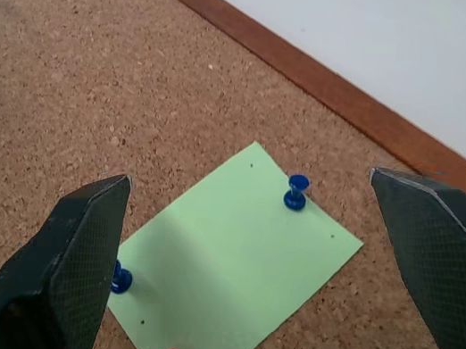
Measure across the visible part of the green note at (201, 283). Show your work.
True size ≈ 6.2 cm
Edges: (135, 344), (285, 208)
Size in the image = √((285 − 135)² + (344 − 208)²) = 202 px
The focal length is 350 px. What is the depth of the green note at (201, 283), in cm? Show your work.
Depth = focal length × true size ÷ size in the image = 350 × 6.2 ÷ 202 = 10.7 cm
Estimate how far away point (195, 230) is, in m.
0.118
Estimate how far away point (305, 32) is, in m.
0.208
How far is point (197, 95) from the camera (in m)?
0.156
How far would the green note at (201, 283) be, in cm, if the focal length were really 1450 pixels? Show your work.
Depth = focal length × true size ÷ size in the image = 1450 × 6.2 ÷ 202 = 44.5 cm
